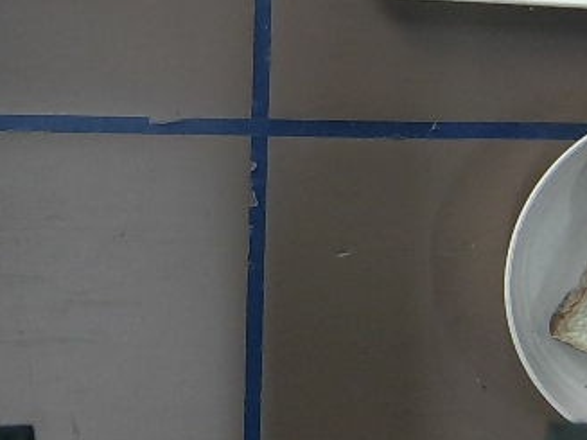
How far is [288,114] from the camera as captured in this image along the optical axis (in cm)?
48.1

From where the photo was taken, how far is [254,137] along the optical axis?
18.95 inches

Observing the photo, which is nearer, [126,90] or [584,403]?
[126,90]

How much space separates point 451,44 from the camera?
48.3 cm

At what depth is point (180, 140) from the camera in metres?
0.48

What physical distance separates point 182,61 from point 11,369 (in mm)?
207

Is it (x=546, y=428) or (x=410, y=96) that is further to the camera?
(x=546, y=428)

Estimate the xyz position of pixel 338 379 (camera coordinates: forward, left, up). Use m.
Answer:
(0.507, -0.026, -0.094)

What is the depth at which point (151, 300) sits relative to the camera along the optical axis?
1.609ft

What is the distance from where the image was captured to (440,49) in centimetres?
48.3

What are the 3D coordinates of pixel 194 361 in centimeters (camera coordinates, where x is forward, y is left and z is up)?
(49.8, 5.9, -8.4)

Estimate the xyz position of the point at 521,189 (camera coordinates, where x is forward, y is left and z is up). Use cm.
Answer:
(49.8, -13.2, 1.8)

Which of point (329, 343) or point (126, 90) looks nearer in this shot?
point (126, 90)

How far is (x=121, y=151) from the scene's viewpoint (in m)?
0.48

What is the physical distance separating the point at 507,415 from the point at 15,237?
30.8cm

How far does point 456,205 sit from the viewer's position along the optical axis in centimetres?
49.7

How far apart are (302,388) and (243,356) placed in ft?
0.13

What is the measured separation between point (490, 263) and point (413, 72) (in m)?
0.12

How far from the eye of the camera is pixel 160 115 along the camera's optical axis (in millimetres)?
475

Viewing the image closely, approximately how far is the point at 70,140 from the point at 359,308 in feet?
0.64

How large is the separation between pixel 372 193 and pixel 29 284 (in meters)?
0.21
